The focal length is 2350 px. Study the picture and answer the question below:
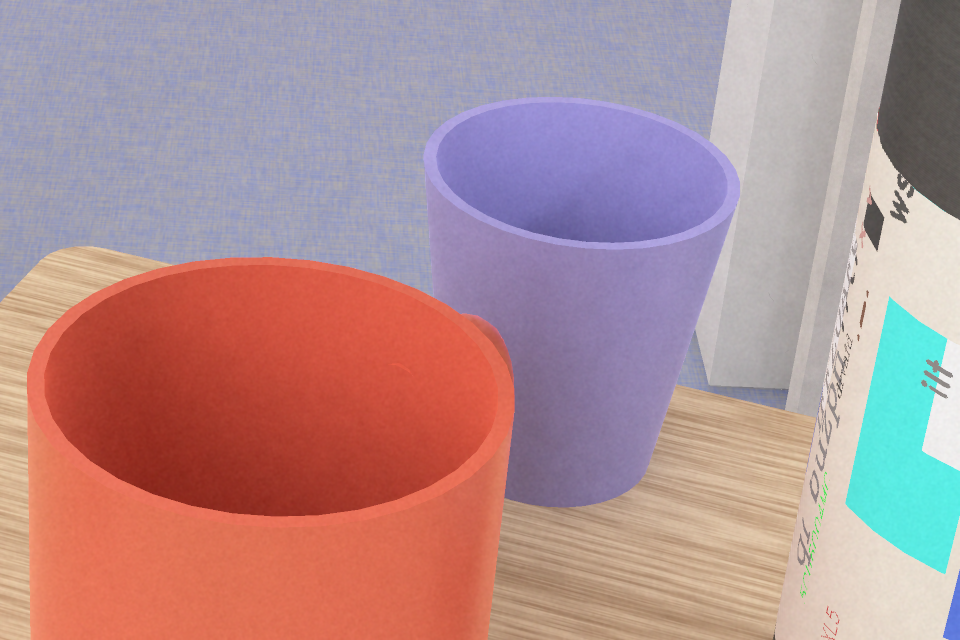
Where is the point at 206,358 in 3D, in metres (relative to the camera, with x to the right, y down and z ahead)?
(-0.054, 0.008, 0.463)

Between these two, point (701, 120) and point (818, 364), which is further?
point (701, 120)

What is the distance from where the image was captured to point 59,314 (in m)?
0.626

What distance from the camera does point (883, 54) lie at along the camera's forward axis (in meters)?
1.975

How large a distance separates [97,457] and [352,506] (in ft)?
0.183

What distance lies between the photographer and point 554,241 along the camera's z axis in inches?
20.56

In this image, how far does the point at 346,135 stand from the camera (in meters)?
2.654

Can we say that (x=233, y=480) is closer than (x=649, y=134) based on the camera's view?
Yes

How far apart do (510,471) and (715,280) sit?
171.2 cm

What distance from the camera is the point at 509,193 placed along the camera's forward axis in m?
0.587

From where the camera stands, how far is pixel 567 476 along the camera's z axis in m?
0.566

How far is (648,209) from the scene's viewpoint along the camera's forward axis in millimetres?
586

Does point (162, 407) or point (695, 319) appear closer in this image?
point (162, 407)

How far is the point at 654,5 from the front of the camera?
3040 mm

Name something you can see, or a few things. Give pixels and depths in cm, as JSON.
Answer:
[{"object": "cup", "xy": [574, 297], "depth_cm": 53.0}]

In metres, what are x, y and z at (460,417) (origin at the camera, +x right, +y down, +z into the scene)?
(-0.004, 0.019, 0.449)

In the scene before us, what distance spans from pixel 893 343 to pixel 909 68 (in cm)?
4.8

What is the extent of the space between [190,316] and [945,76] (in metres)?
0.156
